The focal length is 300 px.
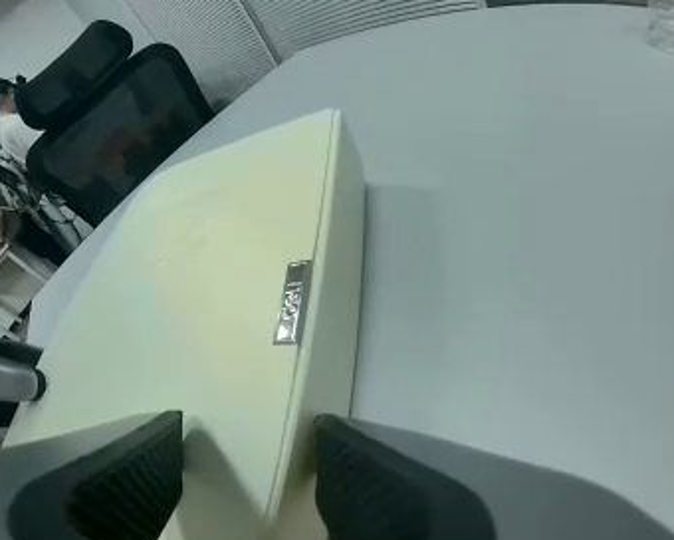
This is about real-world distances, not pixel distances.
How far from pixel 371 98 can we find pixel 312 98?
0.14 m

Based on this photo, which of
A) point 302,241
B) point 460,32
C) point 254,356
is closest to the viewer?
point 254,356

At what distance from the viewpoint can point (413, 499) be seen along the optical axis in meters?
0.06

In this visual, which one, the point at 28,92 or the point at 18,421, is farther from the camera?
the point at 28,92

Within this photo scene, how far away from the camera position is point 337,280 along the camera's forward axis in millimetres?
131

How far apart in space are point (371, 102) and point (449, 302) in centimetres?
30.5

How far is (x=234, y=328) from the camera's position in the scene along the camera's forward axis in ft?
0.37

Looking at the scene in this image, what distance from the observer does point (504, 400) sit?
128 millimetres

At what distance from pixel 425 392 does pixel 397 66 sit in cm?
46.2

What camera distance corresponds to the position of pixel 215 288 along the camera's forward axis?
124 millimetres

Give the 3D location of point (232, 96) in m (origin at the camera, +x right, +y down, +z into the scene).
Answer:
(-0.681, -1.252, 1.877)

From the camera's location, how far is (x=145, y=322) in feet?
0.40

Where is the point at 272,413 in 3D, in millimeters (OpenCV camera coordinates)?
(-20, 50, 96)

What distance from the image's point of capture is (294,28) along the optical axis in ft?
4.07

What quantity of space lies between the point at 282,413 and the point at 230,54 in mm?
2078

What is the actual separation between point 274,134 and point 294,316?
0.13 metres

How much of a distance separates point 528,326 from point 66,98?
93.8 cm

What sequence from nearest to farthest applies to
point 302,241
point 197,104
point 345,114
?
point 302,241 → point 345,114 → point 197,104

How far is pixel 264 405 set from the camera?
9.8cm

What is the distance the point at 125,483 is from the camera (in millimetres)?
51

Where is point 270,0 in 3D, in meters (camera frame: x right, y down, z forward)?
(-0.234, -1.292, 1.143)

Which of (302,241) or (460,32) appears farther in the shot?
(460,32)

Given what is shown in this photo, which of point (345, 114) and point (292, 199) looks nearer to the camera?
point (292, 199)
